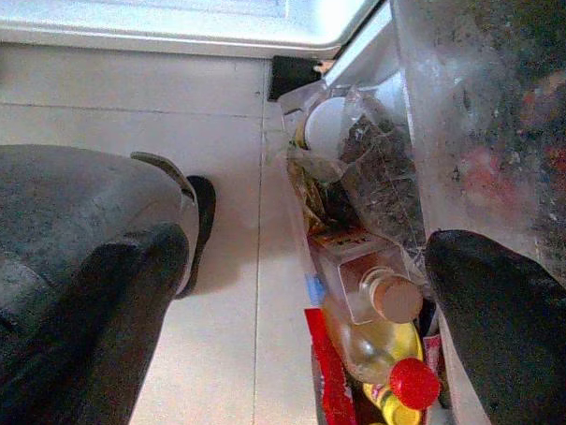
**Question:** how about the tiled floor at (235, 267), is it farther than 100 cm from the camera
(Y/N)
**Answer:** N.

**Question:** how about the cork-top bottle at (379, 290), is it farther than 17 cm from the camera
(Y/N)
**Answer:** Y.

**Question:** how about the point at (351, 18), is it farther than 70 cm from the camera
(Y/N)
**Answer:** N.

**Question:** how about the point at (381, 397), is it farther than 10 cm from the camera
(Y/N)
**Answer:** Y.

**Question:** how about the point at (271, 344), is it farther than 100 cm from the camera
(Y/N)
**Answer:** N.

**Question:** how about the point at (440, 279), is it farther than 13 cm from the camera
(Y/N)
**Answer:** N.

